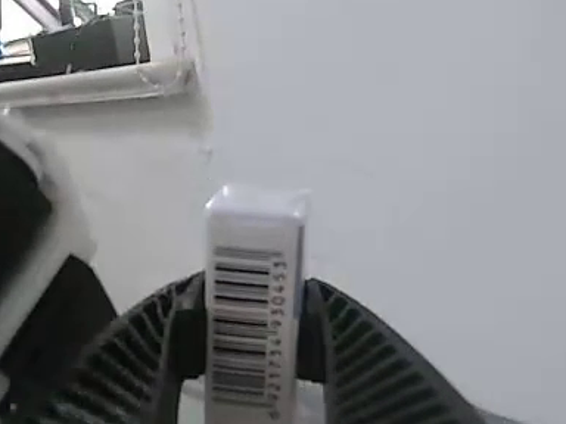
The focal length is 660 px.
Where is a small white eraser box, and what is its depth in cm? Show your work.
Location: (257, 230)
Edge pixels: (206, 346), (296, 349)
Size in the image = sqrt((296 - 206)**2 + (349 - 346)**2) = 90 px
Real size ~ 1.7 cm
Distance = focal length * real size / size in the image = 660 * 1.7 / 90 = 12.5 cm
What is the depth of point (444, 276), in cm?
47.8
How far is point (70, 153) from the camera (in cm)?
81.0
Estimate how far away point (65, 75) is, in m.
0.710
